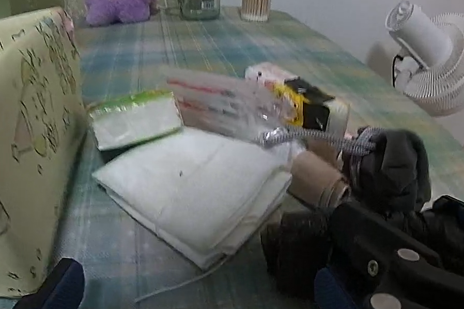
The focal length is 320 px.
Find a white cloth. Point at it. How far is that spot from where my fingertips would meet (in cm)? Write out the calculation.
Where the fingertips would meet: at (197, 258), depth ≈ 13.1 cm
White cloth: at (201, 190), depth ≈ 15.0 cm
Ahead = object depth − fingertip depth = 15.0 − 13.1 = 1.9 cm
Right of the fingertips ≈ 0.2 cm
Down from the fingertips ≈ -2.8 cm
Total distance = √(ahead² + right² + down²) = √(1.9² + 0.2² + (-2.8)²) = 3.4 cm
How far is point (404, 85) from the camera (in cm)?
61.1
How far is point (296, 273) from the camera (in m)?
0.122
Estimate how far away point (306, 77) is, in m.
0.324
